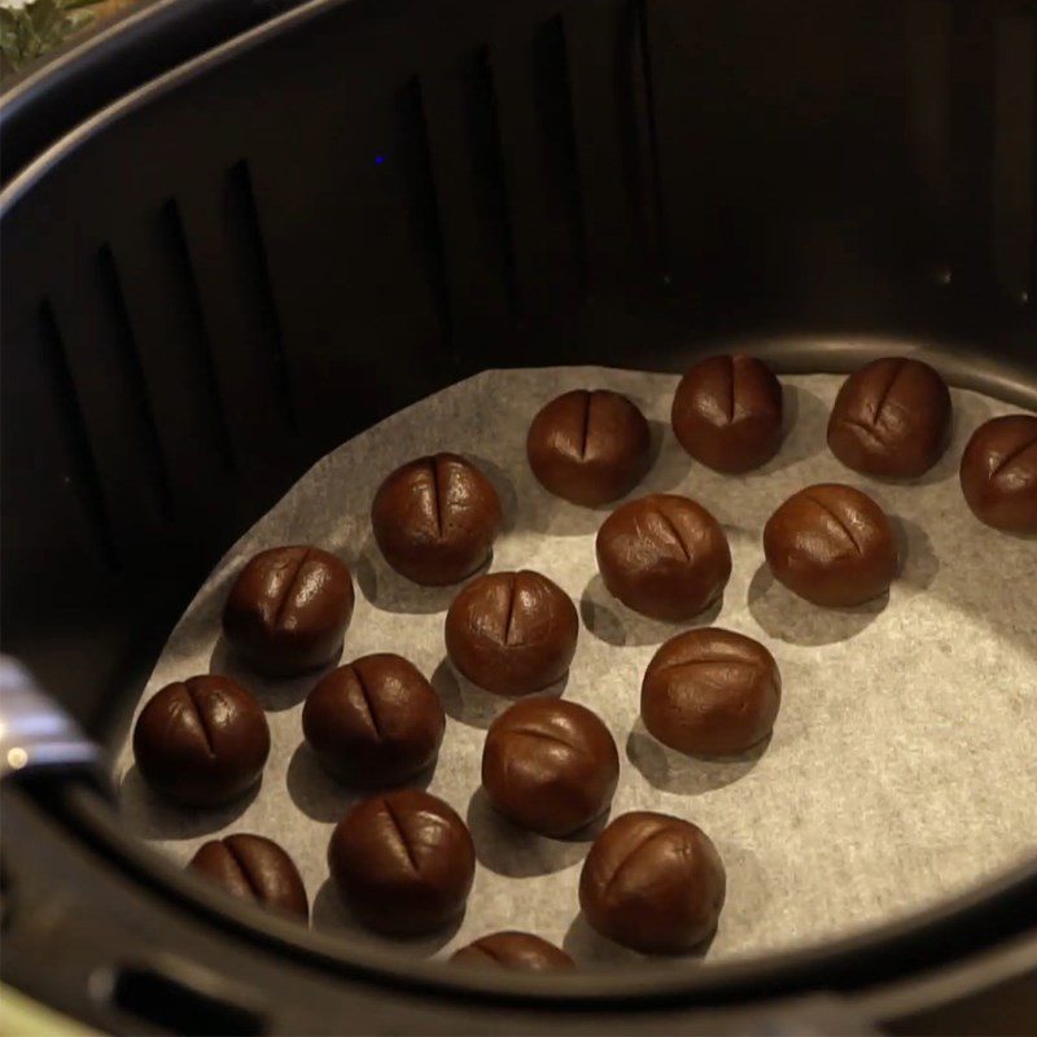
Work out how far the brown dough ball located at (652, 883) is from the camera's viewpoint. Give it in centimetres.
45.3 cm
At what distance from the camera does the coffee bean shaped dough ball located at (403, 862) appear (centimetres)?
45.9 cm
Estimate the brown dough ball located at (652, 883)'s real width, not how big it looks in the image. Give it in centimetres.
2.5 cm
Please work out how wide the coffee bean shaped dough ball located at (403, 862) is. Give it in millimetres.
25 mm
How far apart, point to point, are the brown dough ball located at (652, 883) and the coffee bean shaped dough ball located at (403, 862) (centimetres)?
4.3 cm
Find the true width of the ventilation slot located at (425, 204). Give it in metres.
0.005 m
